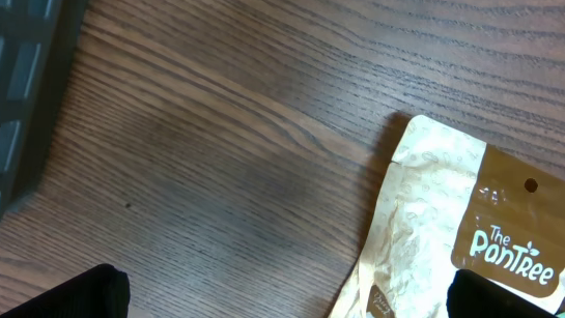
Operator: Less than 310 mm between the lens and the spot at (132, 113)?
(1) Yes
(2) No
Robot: (1) Yes
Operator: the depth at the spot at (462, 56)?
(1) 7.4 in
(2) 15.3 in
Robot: (1) 7.4 in
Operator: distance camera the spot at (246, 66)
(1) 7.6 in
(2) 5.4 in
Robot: (1) 7.6 in
